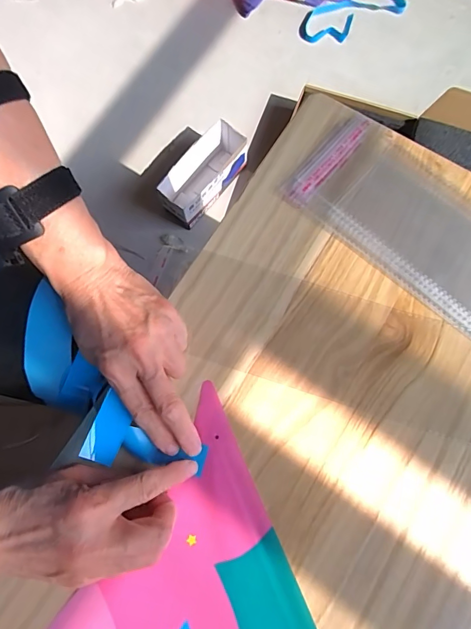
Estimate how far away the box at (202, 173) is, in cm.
86.9
